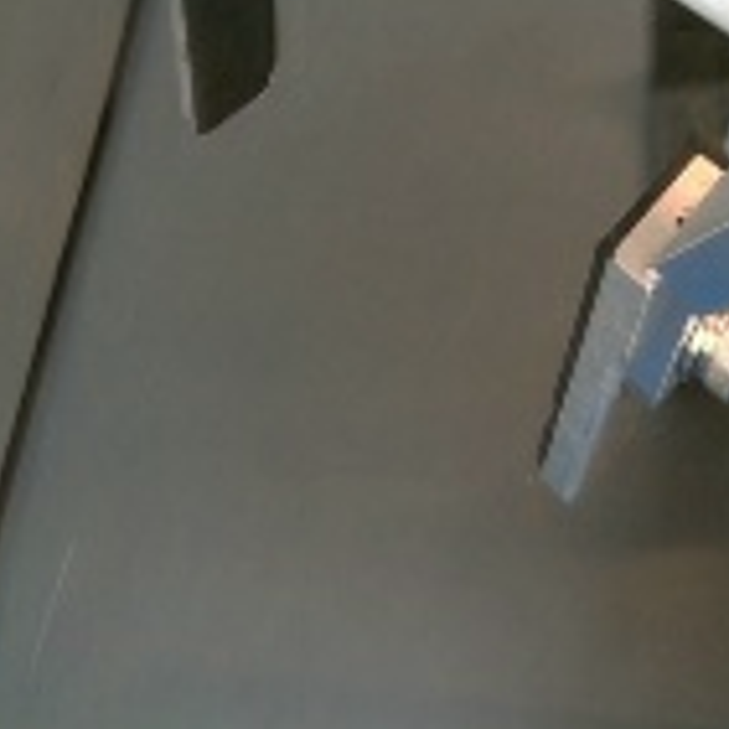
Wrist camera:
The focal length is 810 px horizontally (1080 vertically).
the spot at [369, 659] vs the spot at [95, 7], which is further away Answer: the spot at [95, 7]
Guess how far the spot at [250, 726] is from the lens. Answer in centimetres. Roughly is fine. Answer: roughly 22 cm
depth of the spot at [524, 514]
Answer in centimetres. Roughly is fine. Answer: roughly 23 cm
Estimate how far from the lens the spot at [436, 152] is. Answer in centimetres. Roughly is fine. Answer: roughly 28 cm
